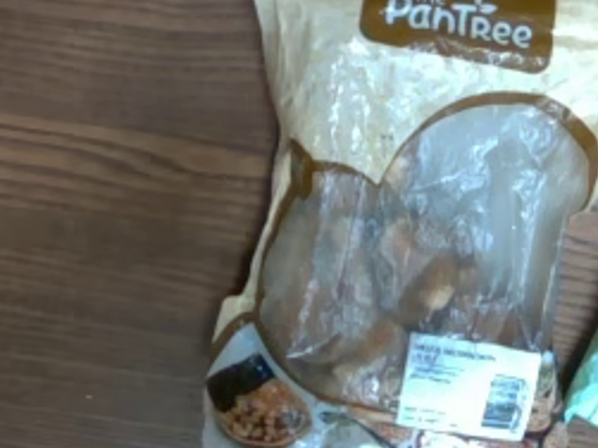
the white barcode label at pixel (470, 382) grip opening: 4.8 centimetres
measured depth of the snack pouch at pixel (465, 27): 27.7 centimetres
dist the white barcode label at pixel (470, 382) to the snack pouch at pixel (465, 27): 12.9 centimetres
